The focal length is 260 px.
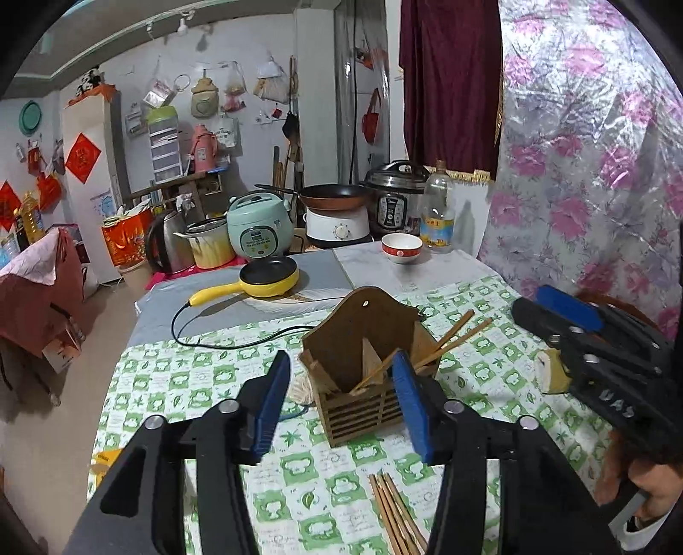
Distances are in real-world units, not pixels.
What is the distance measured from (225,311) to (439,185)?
681 mm

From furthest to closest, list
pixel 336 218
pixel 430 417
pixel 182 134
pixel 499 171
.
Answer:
pixel 182 134
pixel 336 218
pixel 499 171
pixel 430 417

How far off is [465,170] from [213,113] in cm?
201.0

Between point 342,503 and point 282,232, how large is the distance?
2.386 ft

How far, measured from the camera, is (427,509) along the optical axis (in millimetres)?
221

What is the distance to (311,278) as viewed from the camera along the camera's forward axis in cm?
68.8

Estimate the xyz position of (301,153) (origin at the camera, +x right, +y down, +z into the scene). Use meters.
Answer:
(-0.347, -1.140, 1.949)

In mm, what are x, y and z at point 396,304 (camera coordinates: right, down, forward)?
(60, 15, 294)

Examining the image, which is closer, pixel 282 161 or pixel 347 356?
pixel 347 356

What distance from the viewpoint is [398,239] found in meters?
0.759

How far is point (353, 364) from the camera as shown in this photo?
30.3 centimetres

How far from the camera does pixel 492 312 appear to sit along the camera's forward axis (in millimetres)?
524

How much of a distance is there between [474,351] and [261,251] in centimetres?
63.6

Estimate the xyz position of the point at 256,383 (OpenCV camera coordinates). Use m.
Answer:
(-0.032, 0.034, 0.090)

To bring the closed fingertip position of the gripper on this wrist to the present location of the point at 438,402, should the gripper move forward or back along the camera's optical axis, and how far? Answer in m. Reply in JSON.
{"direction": "back", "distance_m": 0.051}

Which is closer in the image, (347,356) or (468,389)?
(347,356)

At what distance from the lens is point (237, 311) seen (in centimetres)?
56.6

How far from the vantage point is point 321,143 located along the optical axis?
6.358 ft

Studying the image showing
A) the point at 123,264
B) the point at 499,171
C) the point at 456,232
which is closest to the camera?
the point at 499,171

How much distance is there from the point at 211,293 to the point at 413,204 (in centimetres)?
69.1

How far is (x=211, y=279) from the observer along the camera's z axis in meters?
0.699

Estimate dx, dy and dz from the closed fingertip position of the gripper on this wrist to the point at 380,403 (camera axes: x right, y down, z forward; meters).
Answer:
(0.044, 0.095, 0.152)

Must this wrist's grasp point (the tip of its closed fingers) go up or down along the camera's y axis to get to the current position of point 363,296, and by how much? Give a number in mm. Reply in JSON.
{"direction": "up", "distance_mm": 29}

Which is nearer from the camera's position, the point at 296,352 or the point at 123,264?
the point at 296,352

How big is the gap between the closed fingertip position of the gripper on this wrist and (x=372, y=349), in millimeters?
159

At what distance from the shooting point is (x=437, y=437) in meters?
0.066

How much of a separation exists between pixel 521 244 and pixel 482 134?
33.2cm
